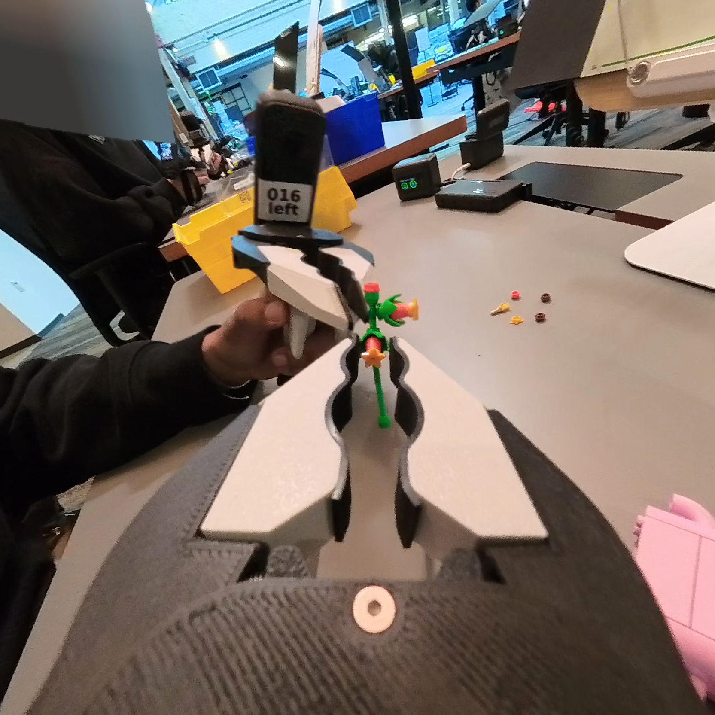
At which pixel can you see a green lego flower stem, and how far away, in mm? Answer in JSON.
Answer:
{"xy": [379, 388], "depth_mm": 166}

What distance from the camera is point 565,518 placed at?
0.06 metres

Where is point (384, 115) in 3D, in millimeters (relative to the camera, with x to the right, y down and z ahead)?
(329, -2835, 4170)

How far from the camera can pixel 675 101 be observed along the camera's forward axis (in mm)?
206

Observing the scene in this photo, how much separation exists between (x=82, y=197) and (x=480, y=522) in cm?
116.5

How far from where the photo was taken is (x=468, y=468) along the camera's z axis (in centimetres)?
7.4

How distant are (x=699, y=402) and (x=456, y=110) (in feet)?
19.82

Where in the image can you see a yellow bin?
[227, 247]

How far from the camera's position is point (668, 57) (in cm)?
19.2

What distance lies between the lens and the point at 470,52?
213.0cm

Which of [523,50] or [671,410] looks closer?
[671,410]

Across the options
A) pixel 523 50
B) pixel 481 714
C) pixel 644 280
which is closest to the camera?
pixel 481 714

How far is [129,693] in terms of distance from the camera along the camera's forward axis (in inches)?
1.66

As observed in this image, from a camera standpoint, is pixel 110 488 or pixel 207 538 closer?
pixel 207 538

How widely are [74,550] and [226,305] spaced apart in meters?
0.37

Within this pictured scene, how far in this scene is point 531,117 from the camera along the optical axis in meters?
3.57

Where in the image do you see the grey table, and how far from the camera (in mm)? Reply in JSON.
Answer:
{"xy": [544, 404], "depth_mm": 218}

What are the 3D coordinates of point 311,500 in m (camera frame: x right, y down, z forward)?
(-0.009, 0.029, 0.069)

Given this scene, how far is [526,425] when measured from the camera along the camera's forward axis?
212 millimetres

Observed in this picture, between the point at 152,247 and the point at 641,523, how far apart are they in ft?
3.96
